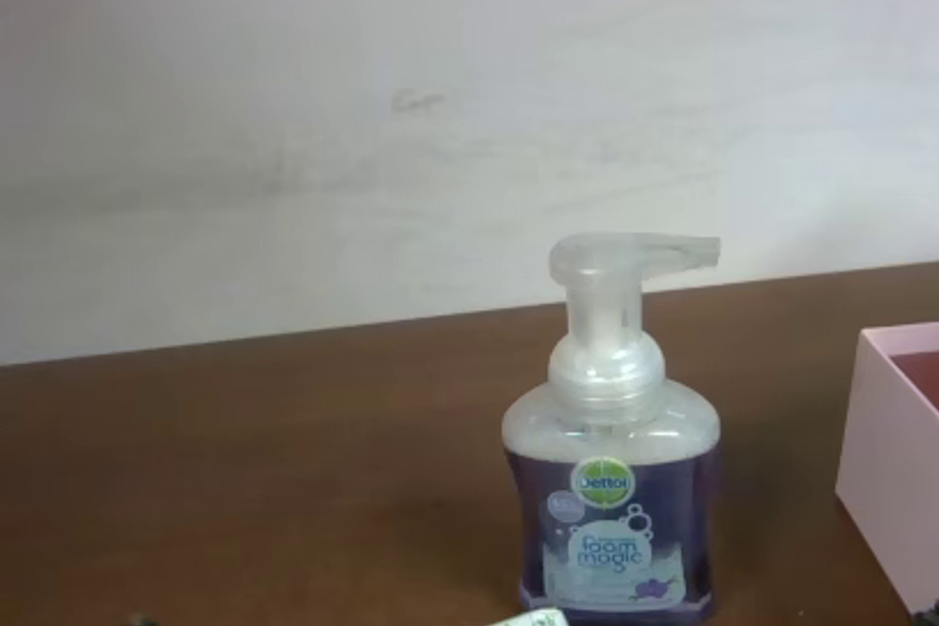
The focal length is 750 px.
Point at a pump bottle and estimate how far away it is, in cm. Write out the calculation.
Position in the image: (613, 426)
Endpoints: (502, 431), (719, 431)
Size in the image = 719 - 502 = 217 px
Physical size ~ 8.0 cm
Depth = focal length * physical size / size in the image = 750 * 8.0 / 217 = 27.6 cm
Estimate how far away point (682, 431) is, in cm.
26.7
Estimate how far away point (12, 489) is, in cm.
45.5
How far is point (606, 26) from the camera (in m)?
0.533
